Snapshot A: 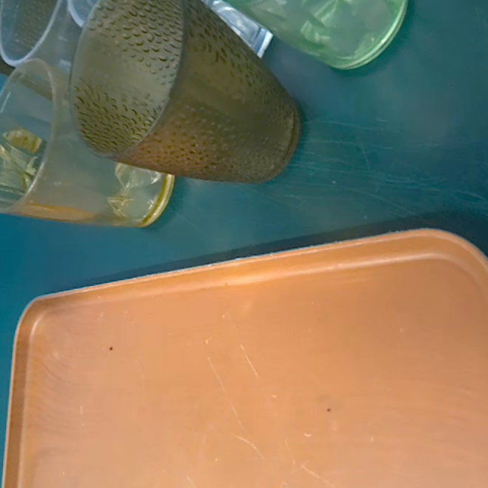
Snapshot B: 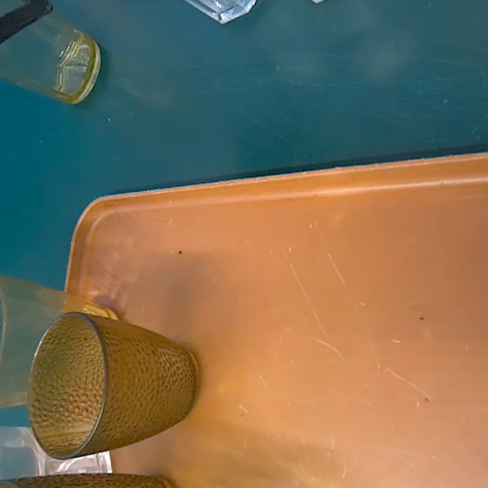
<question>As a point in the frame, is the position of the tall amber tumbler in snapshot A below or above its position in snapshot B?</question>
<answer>above</answer>
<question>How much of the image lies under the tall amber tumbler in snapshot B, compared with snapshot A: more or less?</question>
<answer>less</answer>
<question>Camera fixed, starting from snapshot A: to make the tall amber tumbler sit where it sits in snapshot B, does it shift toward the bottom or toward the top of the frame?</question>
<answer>toward the bottom</answer>
